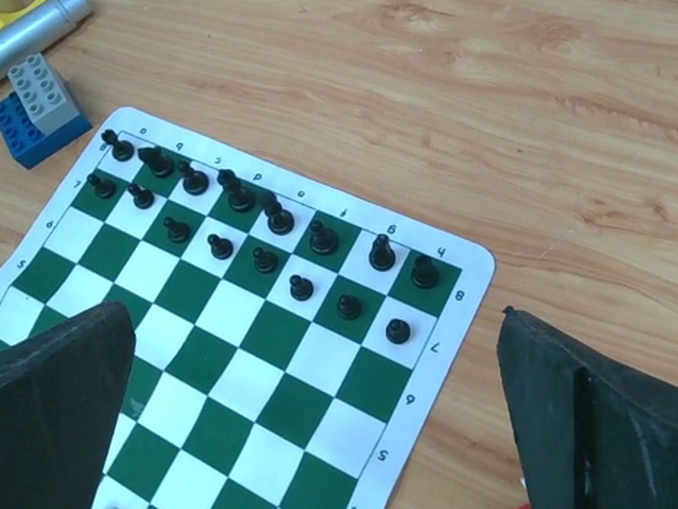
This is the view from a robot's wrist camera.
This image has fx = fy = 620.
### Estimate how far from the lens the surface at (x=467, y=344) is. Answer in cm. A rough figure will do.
Approx. 39 cm.

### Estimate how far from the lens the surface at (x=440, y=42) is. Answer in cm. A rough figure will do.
Approx. 48 cm.

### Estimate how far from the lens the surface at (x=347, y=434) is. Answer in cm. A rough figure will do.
Approx. 38 cm.

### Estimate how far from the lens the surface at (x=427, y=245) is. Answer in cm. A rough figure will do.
Approx. 42 cm.

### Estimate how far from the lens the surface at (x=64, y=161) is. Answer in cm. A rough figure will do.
Approx. 50 cm.

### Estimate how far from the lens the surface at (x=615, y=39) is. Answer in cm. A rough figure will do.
Approx. 46 cm.

